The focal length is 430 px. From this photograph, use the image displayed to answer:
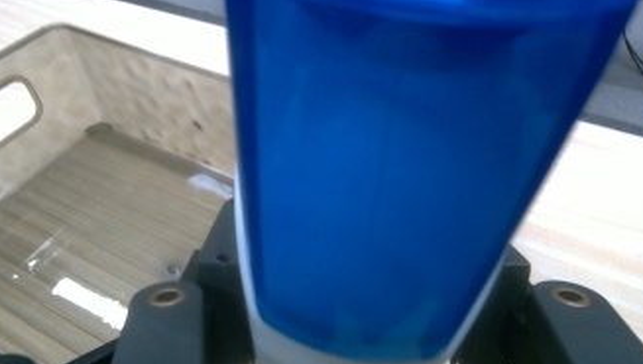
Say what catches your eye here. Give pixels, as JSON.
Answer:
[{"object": "blue-and-white cup", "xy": [388, 166]}]

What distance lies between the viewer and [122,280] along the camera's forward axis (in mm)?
223

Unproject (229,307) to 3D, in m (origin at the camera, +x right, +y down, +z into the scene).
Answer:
(-0.016, 0.022, 0.074)

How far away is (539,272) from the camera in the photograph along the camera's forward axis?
9.33 inches

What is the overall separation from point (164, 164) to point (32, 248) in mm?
91

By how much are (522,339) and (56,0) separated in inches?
20.53

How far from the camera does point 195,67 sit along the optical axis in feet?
0.76

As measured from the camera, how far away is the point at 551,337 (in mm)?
63

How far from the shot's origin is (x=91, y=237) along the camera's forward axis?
240 millimetres

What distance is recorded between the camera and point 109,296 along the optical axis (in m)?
0.22

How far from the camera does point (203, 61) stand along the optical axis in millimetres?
368

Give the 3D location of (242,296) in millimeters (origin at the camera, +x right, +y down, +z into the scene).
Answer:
(-14, 20, 74)

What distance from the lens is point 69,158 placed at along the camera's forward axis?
28.0cm

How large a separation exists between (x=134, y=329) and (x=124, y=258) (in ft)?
0.63

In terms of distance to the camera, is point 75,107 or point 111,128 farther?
point 111,128

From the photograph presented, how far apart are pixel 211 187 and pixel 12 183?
0.404ft

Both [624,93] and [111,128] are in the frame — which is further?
[624,93]

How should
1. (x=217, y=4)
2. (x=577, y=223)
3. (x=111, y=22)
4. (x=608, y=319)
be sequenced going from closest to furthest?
(x=608, y=319), (x=577, y=223), (x=111, y=22), (x=217, y=4)
